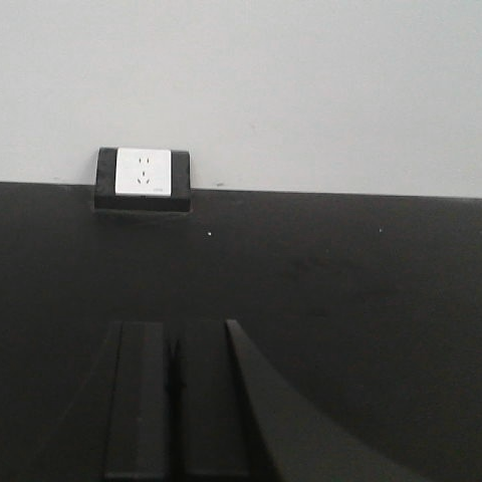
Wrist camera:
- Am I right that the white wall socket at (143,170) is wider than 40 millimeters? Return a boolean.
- True
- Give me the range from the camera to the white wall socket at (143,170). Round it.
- 78 centimeters
